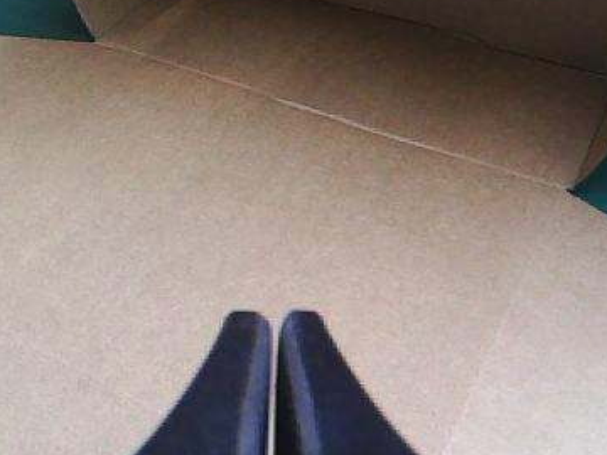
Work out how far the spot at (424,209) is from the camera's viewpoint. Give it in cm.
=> Somewhere near 37.4 cm.
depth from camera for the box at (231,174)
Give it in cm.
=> Around 39.0 cm.
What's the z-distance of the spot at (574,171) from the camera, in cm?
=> Roughly 39.1 cm.
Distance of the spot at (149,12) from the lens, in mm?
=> 488 mm.
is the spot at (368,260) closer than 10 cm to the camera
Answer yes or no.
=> no
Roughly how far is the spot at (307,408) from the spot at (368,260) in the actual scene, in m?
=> Estimated: 0.261 m.
